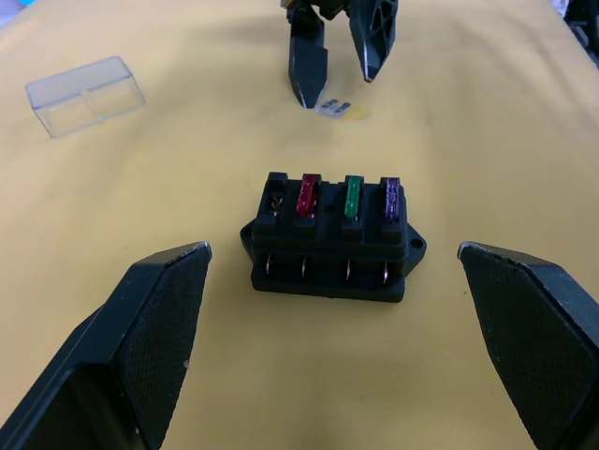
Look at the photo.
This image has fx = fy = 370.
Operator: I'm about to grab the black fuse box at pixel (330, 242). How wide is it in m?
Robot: 0.046 meters
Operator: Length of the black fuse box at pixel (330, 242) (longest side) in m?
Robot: 0.080 meters
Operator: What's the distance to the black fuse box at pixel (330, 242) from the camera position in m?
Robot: 0.136 meters
